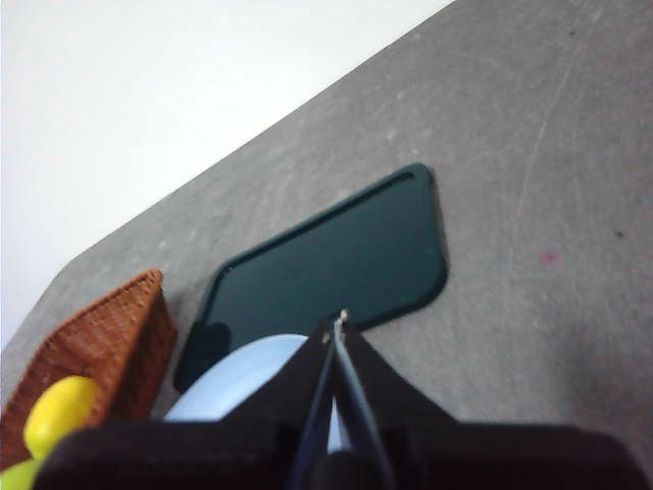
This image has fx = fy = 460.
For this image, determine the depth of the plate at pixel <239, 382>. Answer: around 34 centimeters
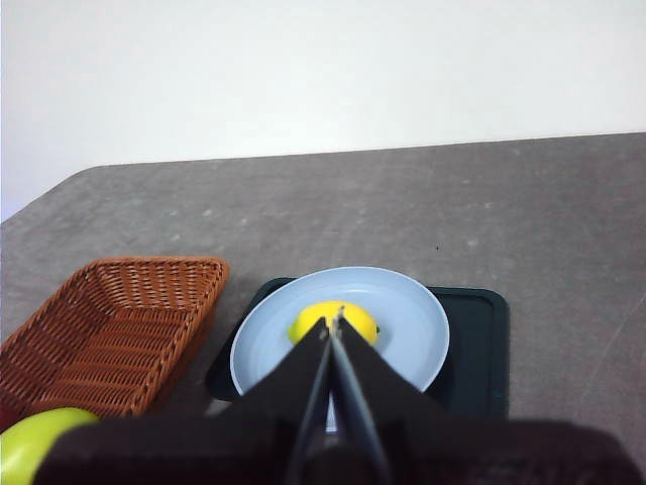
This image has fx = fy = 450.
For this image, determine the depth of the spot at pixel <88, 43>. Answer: around 83 centimeters
